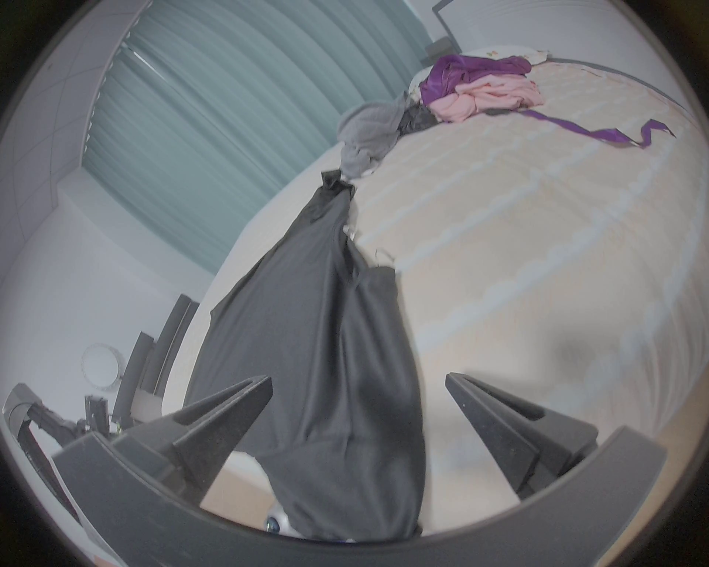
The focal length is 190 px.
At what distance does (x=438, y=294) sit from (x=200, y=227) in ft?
8.28

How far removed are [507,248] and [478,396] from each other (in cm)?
11.8

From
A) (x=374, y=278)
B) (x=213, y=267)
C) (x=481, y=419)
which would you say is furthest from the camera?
(x=213, y=267)

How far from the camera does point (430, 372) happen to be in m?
0.12

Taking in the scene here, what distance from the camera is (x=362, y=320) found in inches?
6.45

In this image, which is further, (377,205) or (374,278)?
(377,205)

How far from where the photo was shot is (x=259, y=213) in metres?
1.21

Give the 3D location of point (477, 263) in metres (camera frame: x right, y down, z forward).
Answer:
(0.098, -0.016, 0.135)

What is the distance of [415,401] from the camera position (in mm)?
108

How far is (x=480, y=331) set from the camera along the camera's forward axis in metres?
0.11

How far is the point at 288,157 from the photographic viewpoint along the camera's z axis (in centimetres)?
136.9

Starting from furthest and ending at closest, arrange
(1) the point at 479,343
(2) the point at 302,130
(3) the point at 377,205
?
(2) the point at 302,130 > (3) the point at 377,205 > (1) the point at 479,343

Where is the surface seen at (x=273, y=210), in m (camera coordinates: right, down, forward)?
(-0.390, -0.352, 0.855)

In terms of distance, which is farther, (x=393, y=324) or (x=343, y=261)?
(x=343, y=261)

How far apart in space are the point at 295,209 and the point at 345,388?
0.57m

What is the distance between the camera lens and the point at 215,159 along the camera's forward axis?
1.28 m

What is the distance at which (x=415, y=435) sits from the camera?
9.6cm

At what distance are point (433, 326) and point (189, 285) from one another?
9.183ft

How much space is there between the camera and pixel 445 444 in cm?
8.4

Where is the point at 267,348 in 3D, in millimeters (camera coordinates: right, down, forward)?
(-117, 87, 237)

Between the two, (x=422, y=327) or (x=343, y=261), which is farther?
(x=343, y=261)

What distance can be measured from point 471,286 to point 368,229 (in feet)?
0.53

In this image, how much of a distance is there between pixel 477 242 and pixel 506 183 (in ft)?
0.29
